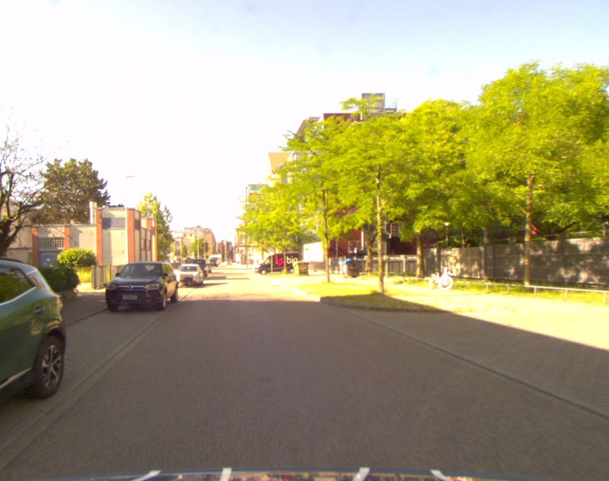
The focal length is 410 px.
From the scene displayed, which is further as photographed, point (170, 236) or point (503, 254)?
point (170, 236)

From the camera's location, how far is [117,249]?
32452 millimetres

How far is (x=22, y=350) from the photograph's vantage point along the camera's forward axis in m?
3.57

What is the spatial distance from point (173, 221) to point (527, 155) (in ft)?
202

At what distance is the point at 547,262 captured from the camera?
23539 mm

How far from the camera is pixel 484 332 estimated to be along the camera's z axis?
9.36 metres

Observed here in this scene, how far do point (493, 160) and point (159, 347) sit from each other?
40.4 ft

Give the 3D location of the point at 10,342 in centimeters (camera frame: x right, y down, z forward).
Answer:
(-284, 98, 341)

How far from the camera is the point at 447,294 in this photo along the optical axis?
1746 centimetres

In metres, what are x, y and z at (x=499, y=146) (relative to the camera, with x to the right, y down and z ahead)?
(6.05, -2.99, 14.88)

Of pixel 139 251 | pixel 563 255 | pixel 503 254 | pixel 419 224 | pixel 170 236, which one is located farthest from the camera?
pixel 170 236

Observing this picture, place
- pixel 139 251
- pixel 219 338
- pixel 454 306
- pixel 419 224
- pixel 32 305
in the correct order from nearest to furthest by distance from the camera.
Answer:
pixel 32 305, pixel 219 338, pixel 454 306, pixel 419 224, pixel 139 251

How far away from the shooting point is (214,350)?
7.22m

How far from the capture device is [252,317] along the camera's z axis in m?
11.4

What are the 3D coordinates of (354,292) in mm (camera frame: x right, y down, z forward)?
(1806, 2191, 17226)

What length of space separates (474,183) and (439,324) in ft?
29.6

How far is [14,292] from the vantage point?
3865 mm

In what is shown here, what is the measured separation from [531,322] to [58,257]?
33811 mm

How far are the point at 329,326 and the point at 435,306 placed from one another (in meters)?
4.02

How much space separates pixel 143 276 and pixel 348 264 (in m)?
21.2

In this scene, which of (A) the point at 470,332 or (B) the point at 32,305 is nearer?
(B) the point at 32,305

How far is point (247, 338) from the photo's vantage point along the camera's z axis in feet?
27.0
